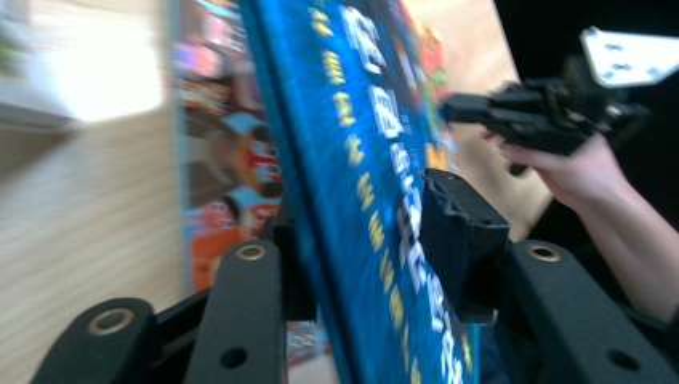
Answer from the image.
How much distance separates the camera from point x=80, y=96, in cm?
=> 17
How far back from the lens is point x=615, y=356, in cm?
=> 5
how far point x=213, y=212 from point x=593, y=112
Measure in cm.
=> 31
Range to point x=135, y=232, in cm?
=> 18
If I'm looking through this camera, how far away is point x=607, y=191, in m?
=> 0.32
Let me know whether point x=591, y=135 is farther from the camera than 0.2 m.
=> yes
